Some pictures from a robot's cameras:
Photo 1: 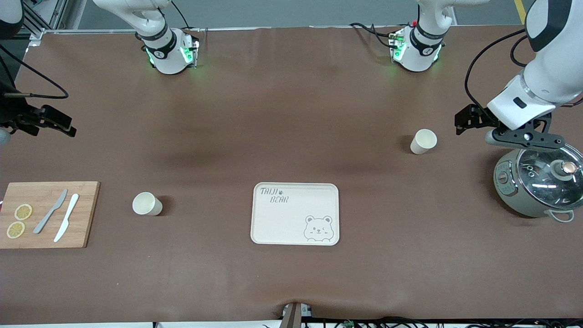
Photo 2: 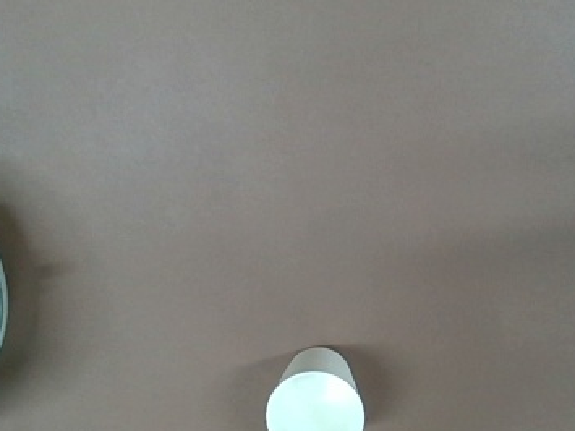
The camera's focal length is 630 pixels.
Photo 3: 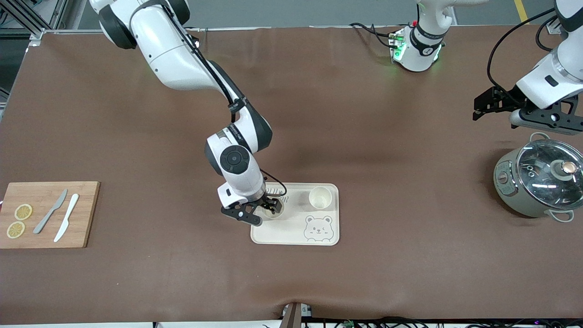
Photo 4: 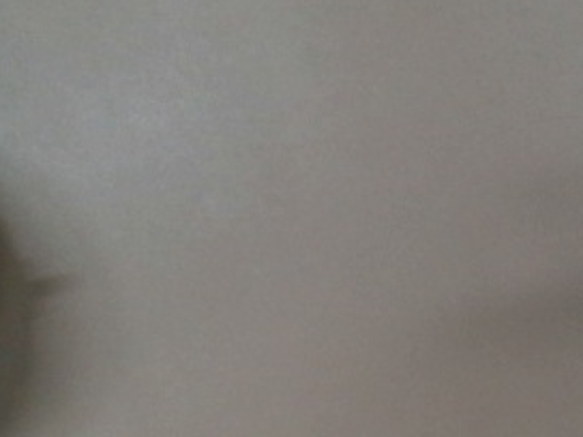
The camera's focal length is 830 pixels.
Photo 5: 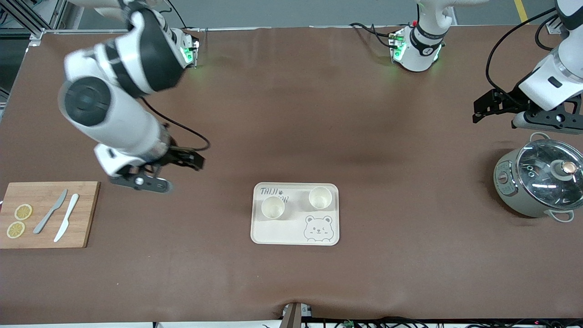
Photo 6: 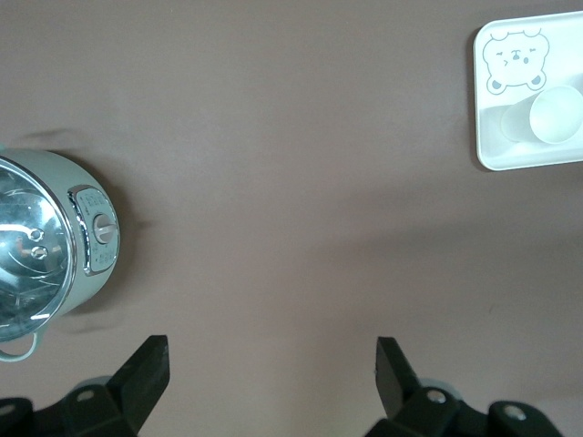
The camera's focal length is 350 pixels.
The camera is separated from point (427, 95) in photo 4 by 0.54 m.
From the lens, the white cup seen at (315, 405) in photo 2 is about 0.47 m away.
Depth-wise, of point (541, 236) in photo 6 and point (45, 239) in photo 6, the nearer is point (45, 239) in photo 6.
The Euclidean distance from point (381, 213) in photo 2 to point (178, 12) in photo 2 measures 0.24 m.
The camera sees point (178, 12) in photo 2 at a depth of 0.53 m.
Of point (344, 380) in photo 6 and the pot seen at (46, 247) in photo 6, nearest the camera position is the pot seen at (46, 247) in photo 6.
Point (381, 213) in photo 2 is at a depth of 0.54 m.
